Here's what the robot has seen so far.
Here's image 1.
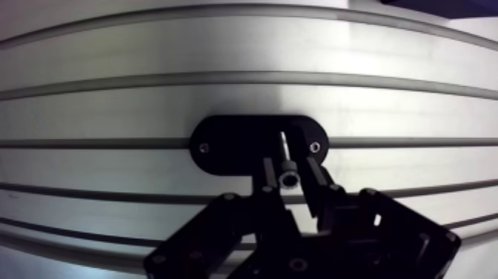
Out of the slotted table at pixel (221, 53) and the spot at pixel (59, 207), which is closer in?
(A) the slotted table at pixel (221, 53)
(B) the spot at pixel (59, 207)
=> (A) the slotted table at pixel (221, 53)
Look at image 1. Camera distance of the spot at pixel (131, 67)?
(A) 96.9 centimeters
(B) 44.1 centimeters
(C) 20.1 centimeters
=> (C) 20.1 centimeters
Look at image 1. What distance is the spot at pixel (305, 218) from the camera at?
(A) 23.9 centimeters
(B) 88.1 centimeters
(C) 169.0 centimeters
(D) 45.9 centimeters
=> (A) 23.9 centimeters
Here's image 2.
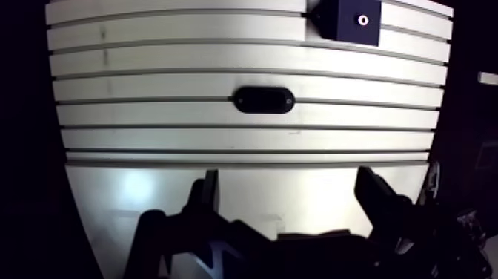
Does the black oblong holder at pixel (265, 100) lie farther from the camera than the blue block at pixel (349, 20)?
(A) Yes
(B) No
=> (A) Yes
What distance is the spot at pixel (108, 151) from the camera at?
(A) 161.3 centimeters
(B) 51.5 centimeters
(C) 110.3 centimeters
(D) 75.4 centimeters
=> (B) 51.5 centimeters
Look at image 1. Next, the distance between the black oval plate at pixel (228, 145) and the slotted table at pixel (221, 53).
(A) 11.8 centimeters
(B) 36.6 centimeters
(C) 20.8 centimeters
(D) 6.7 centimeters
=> (D) 6.7 centimeters
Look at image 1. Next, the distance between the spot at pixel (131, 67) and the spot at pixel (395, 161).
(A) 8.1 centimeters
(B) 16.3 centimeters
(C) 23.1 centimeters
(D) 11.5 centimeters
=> (C) 23.1 centimeters
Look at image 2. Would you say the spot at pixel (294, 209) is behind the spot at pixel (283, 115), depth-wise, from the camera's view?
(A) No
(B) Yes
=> (B) Yes
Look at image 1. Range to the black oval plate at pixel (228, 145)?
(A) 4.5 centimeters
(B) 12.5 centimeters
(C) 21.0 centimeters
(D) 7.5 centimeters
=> (C) 21.0 centimeters
